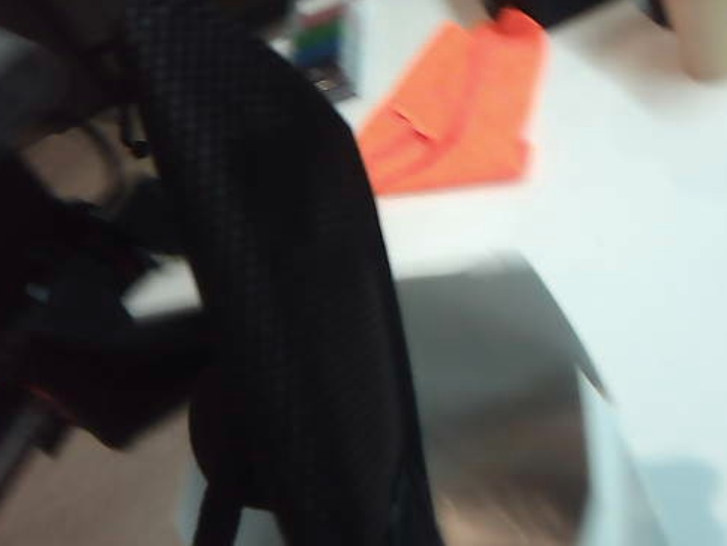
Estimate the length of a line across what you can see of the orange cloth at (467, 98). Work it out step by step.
Real span ≈ 15.6 cm
Endpoints: (375, 110), (534, 91)
Apparent span = √((534 - 375)² + (110 - 91)²) = 160 px
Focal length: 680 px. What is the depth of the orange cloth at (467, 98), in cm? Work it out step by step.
Depth = focal length · real span / apparent span = 680 · 15.6 / 160 = 66.3 cm
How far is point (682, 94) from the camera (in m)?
0.550
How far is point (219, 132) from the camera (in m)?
0.074
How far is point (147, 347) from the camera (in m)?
0.226
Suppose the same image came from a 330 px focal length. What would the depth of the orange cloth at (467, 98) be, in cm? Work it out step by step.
Depth = focal length · real span / apparent span = 330 · 15.6 / 160 = 32.2 cm
